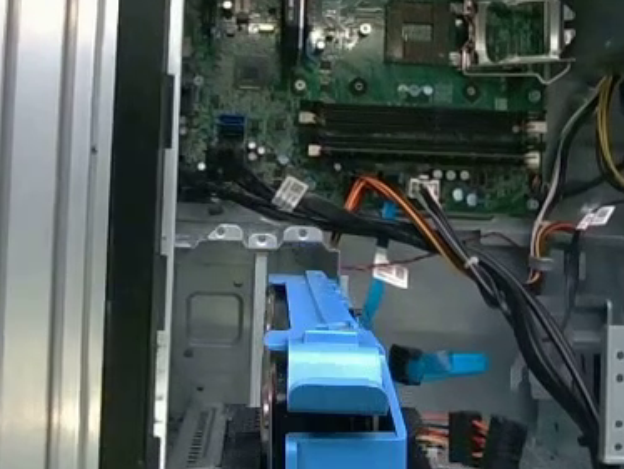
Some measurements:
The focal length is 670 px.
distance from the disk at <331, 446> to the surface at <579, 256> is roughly 12.2 in
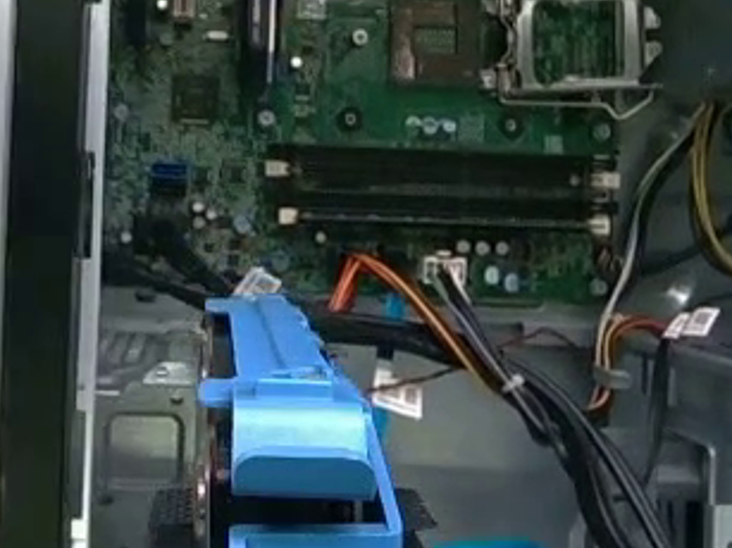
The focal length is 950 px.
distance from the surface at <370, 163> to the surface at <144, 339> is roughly 5.0 in
